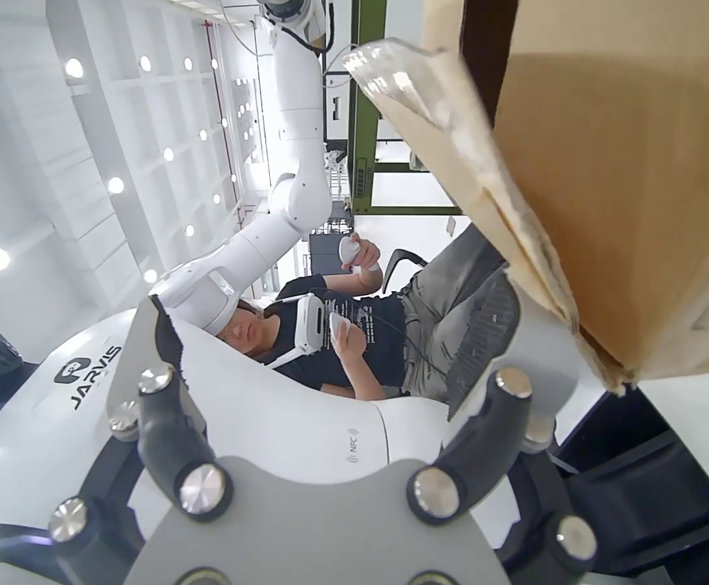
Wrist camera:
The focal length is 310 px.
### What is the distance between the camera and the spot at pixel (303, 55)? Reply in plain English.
Looks like 17.6 inches.

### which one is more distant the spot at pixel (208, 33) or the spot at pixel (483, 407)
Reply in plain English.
The spot at pixel (208, 33) is further.

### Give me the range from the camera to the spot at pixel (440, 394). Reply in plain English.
Around 32.1 inches.

